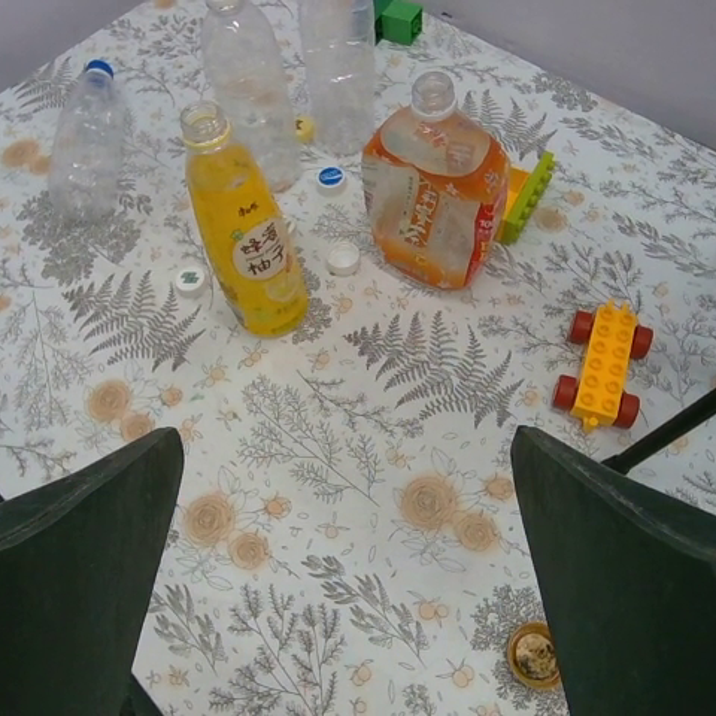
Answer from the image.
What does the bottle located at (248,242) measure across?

Something like 5.7 centimeters.

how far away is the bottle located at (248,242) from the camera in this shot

It's 41.8 centimeters away.

